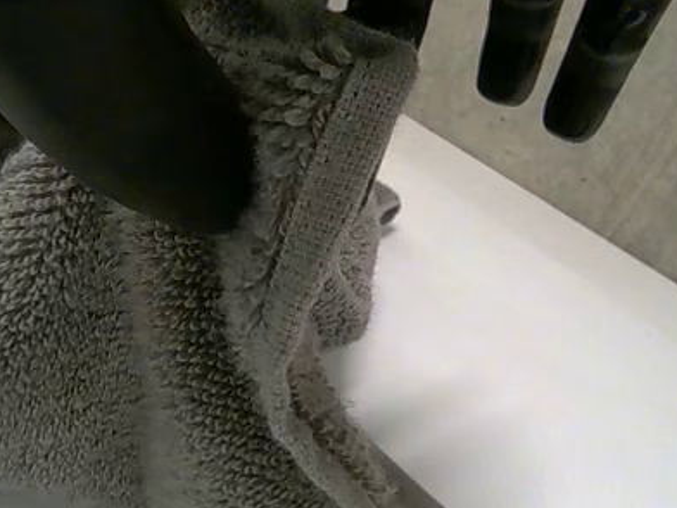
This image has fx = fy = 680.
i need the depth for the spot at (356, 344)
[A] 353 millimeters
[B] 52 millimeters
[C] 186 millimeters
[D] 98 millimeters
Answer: A
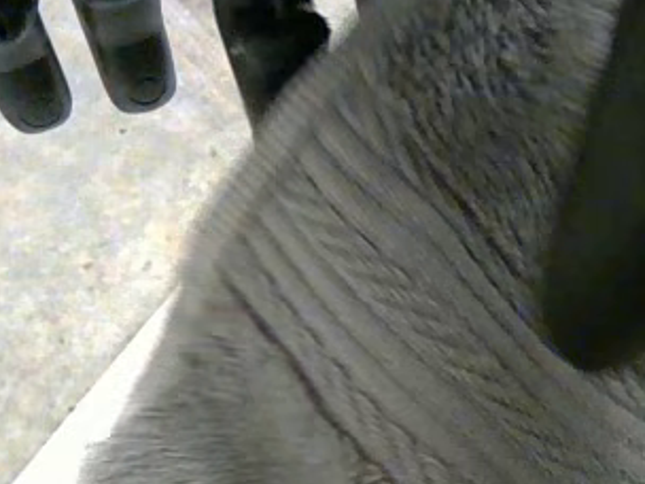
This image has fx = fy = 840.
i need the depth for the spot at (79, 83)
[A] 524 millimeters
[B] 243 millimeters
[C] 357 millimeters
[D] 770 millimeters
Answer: A
